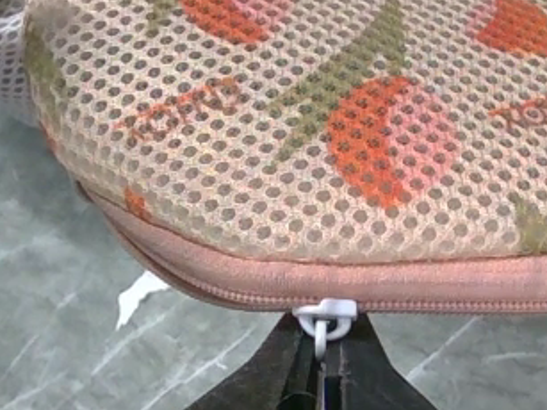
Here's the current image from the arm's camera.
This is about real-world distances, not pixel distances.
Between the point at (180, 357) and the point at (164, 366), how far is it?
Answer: They're about 0.8 cm apart.
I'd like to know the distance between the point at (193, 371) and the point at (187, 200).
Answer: They're about 18.0 cm apart.
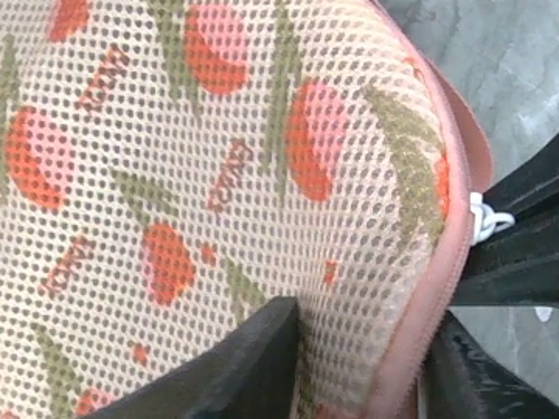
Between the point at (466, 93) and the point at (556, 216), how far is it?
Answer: They're about 18.2 cm apart.
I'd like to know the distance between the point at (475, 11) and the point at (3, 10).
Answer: They're about 18.1 cm apart.
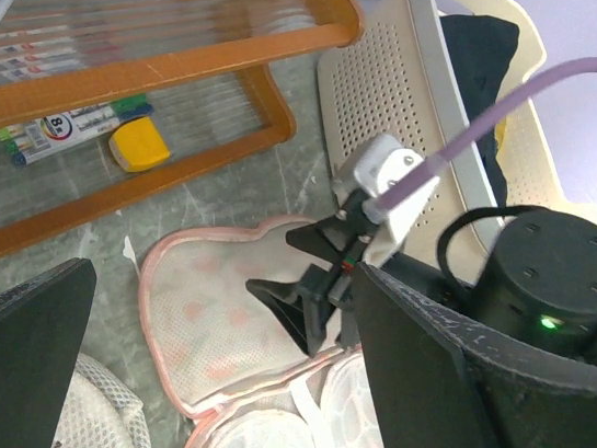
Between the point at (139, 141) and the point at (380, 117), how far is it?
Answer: They're about 27.5 cm apart.
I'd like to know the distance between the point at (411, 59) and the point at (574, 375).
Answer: They're about 49.4 cm apart.
